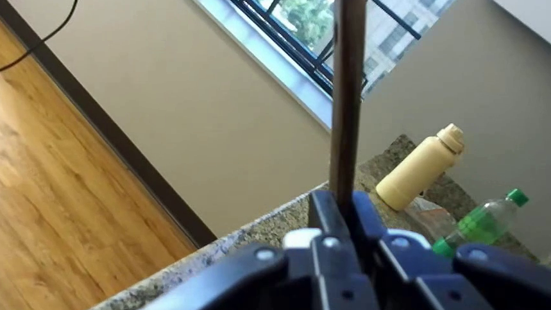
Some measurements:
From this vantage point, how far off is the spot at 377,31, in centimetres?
~253.1 centimetres
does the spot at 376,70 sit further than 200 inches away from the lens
no
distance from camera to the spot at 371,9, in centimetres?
~253.5 centimetres
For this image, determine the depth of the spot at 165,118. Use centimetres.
~222.0 centimetres
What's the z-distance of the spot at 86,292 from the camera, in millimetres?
~1601 millimetres
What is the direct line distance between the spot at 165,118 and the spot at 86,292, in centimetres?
~91.2 centimetres
